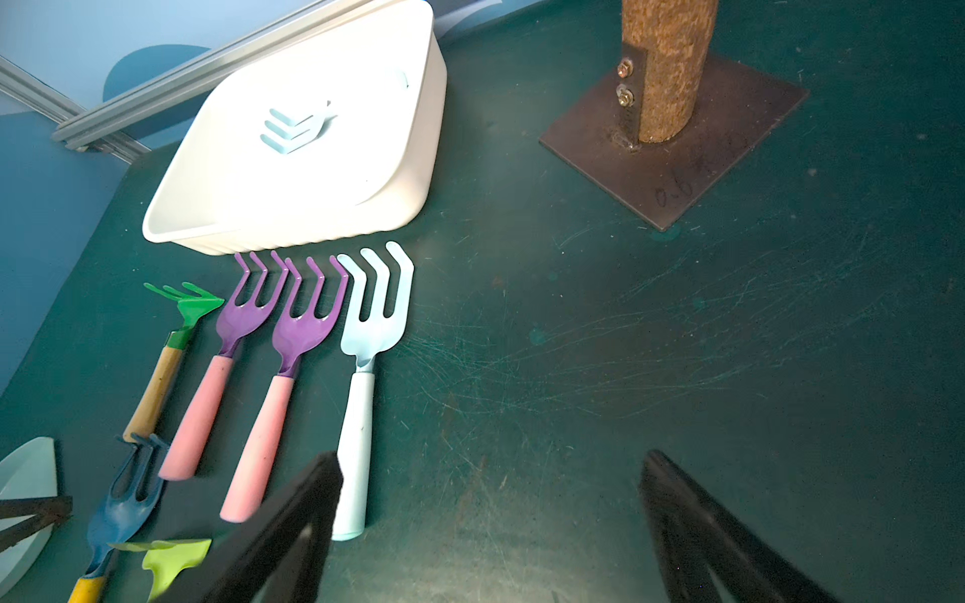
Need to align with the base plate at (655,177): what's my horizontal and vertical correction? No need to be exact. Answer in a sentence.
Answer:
The end effector points straight at the base plate after shifting 14 cm to the right and 4 cm up.
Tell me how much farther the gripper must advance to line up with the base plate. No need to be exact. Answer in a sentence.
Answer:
The base plate lies ahead of the gripper tips, along the gripper axis, by 22 cm.
